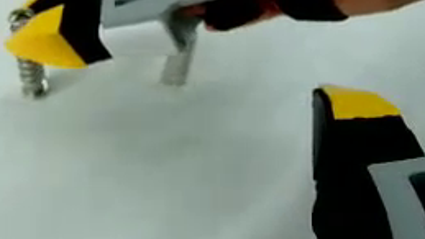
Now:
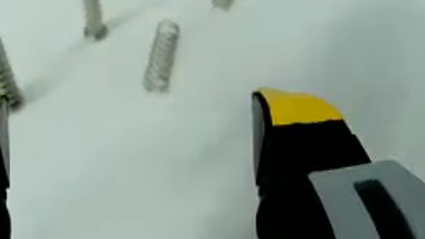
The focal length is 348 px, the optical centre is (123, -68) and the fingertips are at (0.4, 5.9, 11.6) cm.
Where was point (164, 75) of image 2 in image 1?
[180, 70]
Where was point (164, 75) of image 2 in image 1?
[180, 70]
